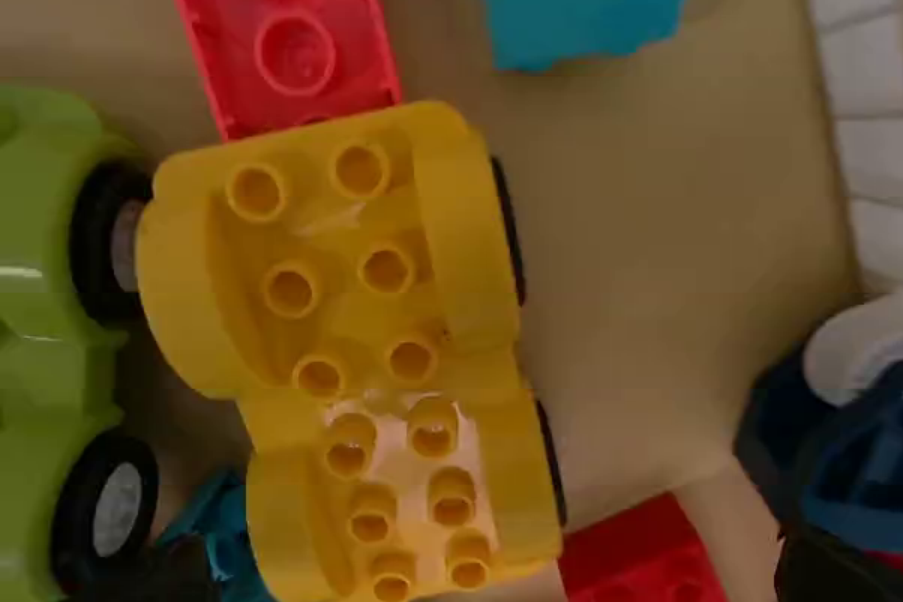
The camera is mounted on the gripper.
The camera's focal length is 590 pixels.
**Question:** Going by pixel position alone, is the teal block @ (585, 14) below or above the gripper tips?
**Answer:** In the picture, the teal block @ (585, 14) is above the gripper tips.

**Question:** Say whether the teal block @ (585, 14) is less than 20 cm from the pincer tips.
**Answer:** Yes

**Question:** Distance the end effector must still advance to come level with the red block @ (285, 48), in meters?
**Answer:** Approx. 0.042 m.

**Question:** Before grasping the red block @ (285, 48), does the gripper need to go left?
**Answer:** Yes

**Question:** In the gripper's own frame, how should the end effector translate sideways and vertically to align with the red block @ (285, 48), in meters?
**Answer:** To center the red block @ (285, 48) on the tool axis, the gripper moves 0.036 m to the left and 0.075 m up.

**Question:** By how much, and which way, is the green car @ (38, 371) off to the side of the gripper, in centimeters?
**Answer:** For the green car @ (38, 371): 7.7 cm to the left.

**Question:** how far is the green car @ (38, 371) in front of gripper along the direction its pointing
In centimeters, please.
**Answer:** About 1.5 cm.

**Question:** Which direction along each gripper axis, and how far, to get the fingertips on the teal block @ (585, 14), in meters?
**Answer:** In the tool frame, the offset from the fingertips to the teal block @ (585, 14) is 0.015 m to the right, 0.080 m up and 0.041 m forward.

